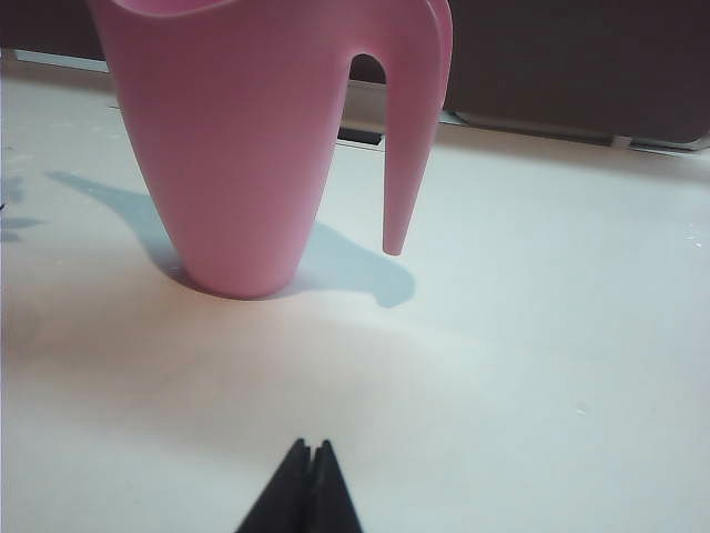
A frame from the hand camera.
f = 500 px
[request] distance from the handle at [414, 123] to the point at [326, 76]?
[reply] 5.4 cm
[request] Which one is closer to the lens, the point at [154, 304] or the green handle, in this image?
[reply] I'd need a view that shows the green handle, and this one doesn't.
